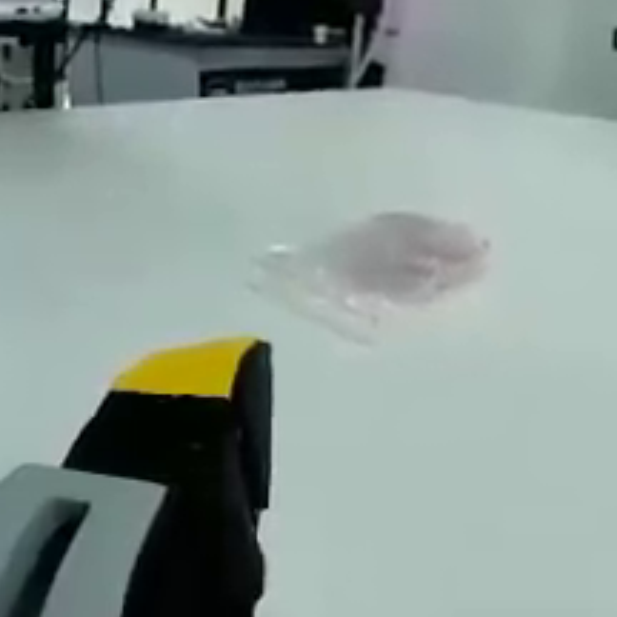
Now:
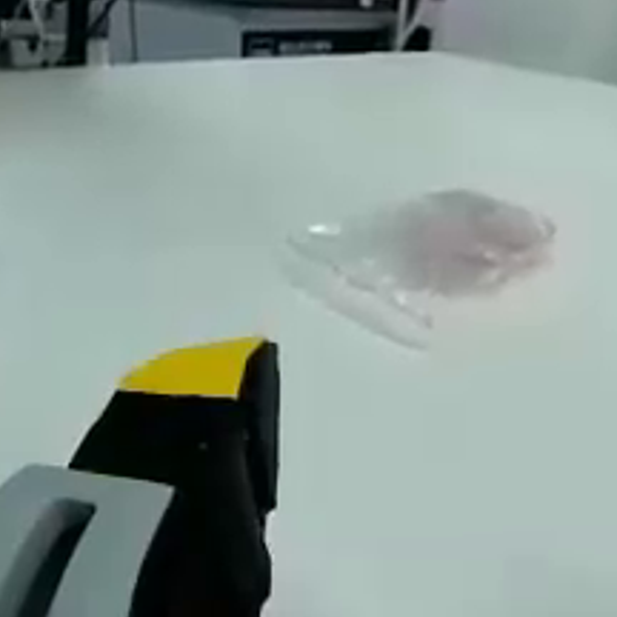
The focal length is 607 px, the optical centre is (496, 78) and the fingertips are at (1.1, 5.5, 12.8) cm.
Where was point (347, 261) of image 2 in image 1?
[303, 273]
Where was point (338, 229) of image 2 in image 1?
[296, 248]
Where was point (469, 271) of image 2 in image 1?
[413, 280]
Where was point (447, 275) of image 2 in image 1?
[393, 284]
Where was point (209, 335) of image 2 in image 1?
[201, 336]
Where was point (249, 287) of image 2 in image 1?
[218, 300]
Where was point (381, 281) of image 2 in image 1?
[333, 288]
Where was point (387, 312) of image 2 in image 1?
[341, 315]
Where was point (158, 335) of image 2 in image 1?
[143, 344]
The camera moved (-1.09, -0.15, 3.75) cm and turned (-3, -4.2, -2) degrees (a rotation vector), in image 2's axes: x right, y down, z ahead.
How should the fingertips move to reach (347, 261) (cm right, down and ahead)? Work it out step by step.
Same point in image 1: (303, 273)
Lens distortion: too large to triangulate
Estimated depth ≈ 26.7 cm
Right of the camera ≈ -6.9 cm
Down from the camera ≈ 8.5 cm
Offset = (right, down, depth) - fingertips = (-6.9, 8.5, 26.7) - (1.1, 5.5, 12.8) = (-8.0, 3.0, 13.9) cm
Between the fingers? no
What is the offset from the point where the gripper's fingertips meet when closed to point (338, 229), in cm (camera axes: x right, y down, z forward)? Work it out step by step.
Same point in image 1: (296, 248)
Lens distortion: too large to triangulate
Estimated depth ≈ 29.0 cm
Right of the camera ≈ -7.9 cm
Down from the camera ≈ 7.6 cm
Offset = (right, down, depth) - fingertips = (-7.9, 7.6, 29.0) - (1.1, 5.5, 12.8) = (-9.0, 2.1, 16.2) cm
Between the fingers? no
